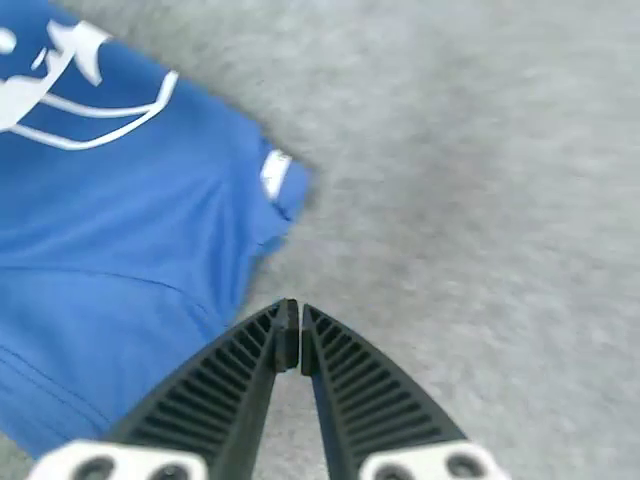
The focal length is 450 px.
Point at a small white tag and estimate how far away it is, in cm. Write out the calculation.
Position in the image: (273, 175)
Endpoints: (266, 191), (281, 152)
Span in the image = √((281 − 266)² + (191 − 152)²) = 42 px
Actual span ≈ 2.7 cm
Distance from the camera = focal length × actual span ÷ span in the image = 450 × 2.7 ÷ 42 = 28.9 cm
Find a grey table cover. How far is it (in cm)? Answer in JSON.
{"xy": [480, 200], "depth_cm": 33.3}
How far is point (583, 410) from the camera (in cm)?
37.4
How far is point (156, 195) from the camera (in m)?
0.267
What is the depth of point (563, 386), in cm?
36.6
